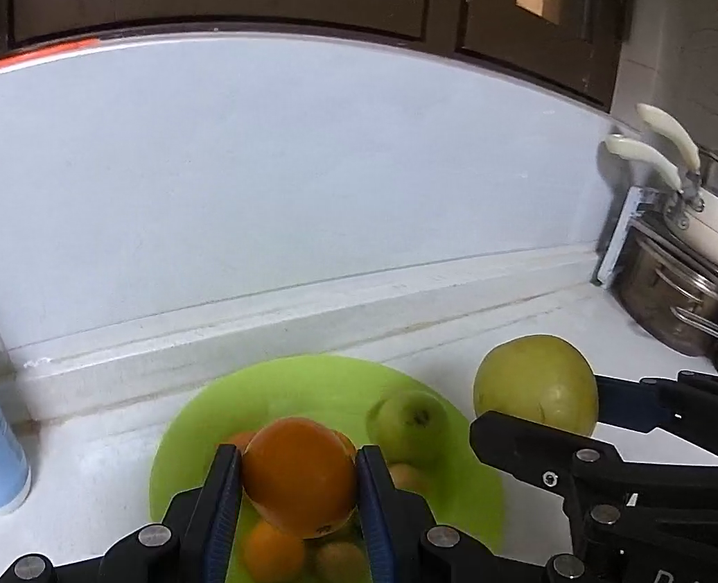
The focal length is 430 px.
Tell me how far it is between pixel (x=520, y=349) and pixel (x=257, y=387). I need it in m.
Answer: They're about 0.205 m apart.
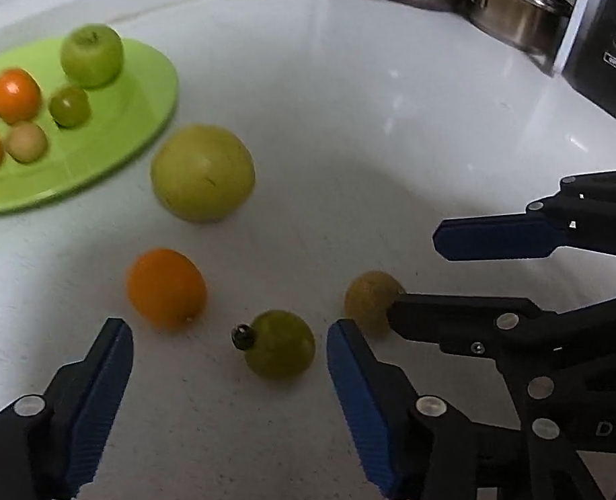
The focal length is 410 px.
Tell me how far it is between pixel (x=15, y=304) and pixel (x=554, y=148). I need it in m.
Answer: They're about 0.436 m apart.
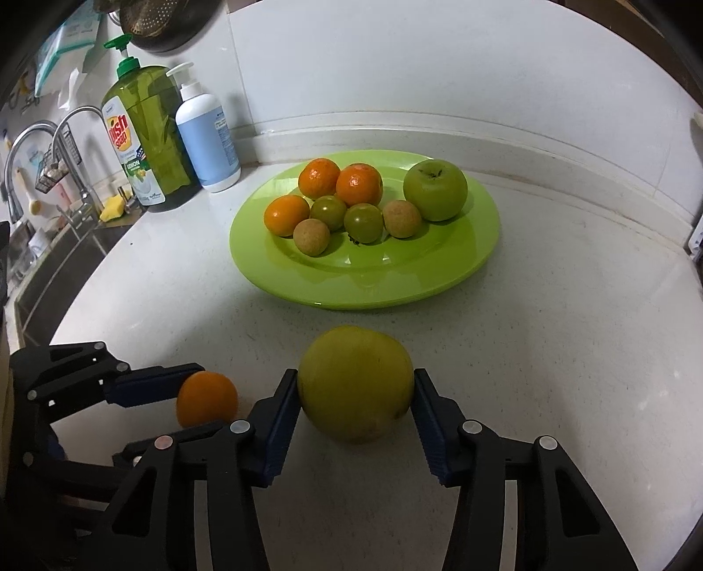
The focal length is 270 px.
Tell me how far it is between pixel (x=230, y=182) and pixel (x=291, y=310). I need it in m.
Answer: They're about 0.240 m apart.
